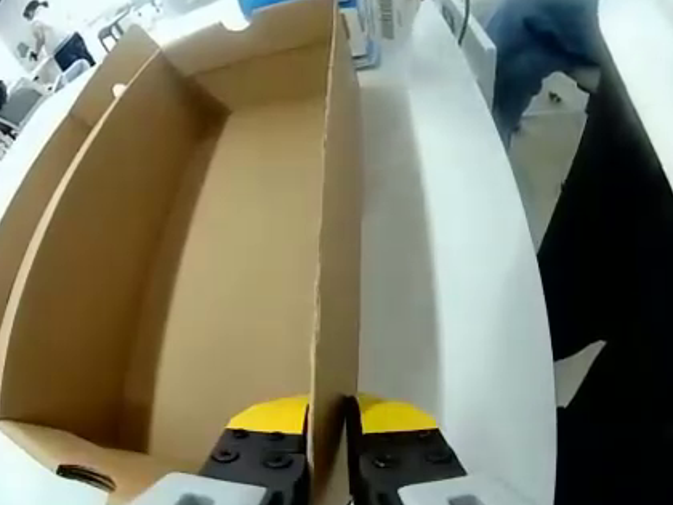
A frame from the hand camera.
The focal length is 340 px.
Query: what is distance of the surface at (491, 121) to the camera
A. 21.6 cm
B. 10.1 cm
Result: A
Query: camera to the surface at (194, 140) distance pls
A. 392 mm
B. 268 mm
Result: B
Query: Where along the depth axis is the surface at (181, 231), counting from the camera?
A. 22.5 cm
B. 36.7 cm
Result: A
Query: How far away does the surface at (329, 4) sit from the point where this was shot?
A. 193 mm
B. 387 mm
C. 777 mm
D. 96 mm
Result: A
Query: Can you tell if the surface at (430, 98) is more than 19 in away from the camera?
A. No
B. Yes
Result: A
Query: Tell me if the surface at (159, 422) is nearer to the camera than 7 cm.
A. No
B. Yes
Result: A
